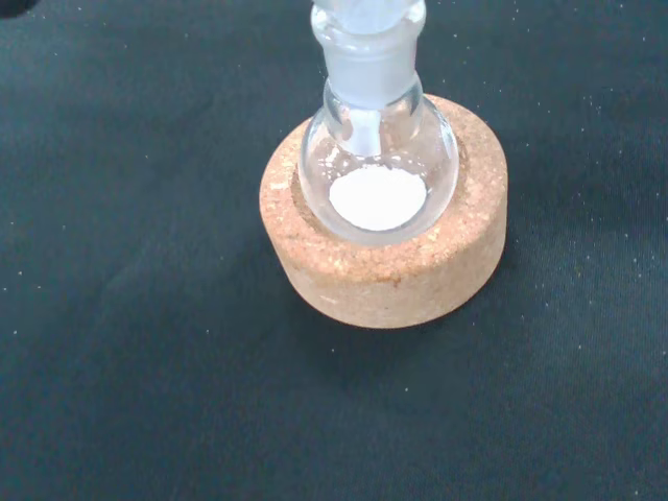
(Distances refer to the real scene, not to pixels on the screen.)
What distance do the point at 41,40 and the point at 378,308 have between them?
10.26 inches

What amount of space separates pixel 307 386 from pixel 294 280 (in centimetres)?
3.4

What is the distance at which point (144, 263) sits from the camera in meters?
0.238

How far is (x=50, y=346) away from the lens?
0.224m

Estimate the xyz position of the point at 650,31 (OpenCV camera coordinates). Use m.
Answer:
(0.127, -0.090, 0.261)

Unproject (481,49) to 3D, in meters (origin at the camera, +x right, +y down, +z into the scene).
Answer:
(0.062, -0.087, 0.274)

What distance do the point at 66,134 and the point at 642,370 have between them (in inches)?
9.89

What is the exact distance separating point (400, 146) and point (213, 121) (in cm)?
12.1

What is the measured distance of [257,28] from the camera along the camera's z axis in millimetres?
313

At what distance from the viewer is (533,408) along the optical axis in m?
0.181

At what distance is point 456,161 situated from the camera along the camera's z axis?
19.5 centimetres

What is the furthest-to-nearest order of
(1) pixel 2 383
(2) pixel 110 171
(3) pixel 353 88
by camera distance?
(2) pixel 110 171 > (1) pixel 2 383 > (3) pixel 353 88

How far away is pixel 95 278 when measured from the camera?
0.780ft

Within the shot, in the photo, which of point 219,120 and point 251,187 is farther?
point 219,120

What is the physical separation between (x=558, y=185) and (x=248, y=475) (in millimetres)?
141

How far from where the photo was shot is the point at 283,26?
1.017 feet

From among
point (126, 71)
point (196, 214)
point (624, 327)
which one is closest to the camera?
point (624, 327)

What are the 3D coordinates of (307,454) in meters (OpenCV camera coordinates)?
(-0.009, 0.059, 0.185)

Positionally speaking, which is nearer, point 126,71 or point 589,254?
point 589,254

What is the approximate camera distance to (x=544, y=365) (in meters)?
0.188

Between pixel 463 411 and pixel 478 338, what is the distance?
0.024 meters

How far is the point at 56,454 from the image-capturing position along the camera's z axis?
0.199 m
